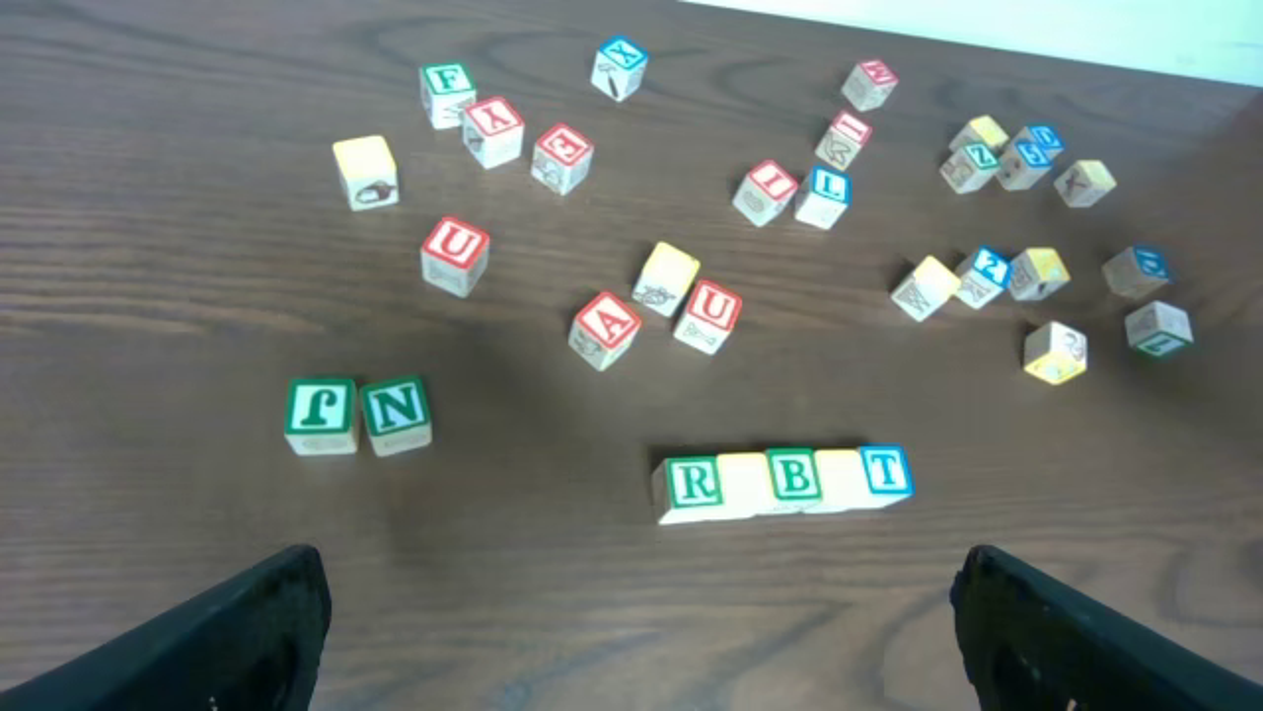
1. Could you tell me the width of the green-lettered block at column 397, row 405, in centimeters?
3
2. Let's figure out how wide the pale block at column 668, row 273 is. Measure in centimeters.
3
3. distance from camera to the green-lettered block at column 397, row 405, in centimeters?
32
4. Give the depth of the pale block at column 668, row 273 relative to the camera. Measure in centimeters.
40
